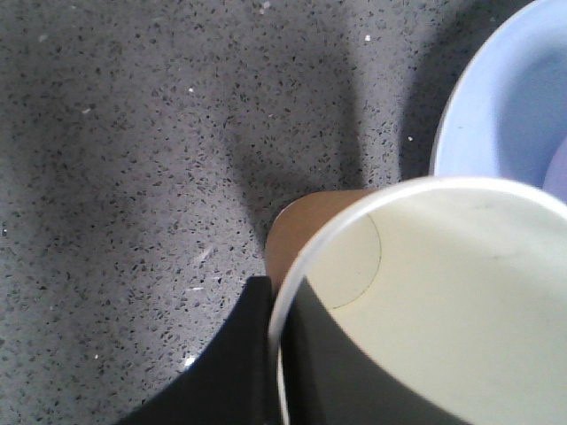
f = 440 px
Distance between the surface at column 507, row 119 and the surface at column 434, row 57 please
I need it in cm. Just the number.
5.1
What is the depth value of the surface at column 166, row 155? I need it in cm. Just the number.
21.7
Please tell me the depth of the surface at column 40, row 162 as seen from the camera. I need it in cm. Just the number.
20.7
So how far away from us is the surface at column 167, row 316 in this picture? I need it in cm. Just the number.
21.8
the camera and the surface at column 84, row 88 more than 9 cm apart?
yes
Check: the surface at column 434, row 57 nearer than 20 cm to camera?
no
